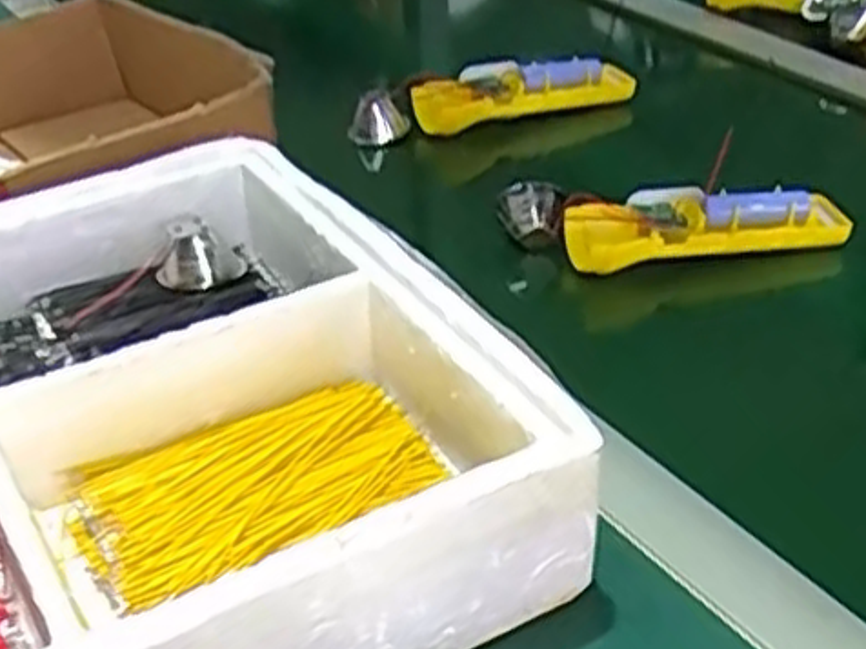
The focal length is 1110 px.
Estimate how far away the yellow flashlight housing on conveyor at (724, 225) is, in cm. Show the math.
Edge pixels: (561, 240), (836, 207)
Actual span ≈ 16.1 cm
Span in the image = √((836 − 561)² + (240 − 207)²) = 277 px
Distance = focal length × actual span / span in the image = 1110 × 16.1 / 277 = 64.5 cm
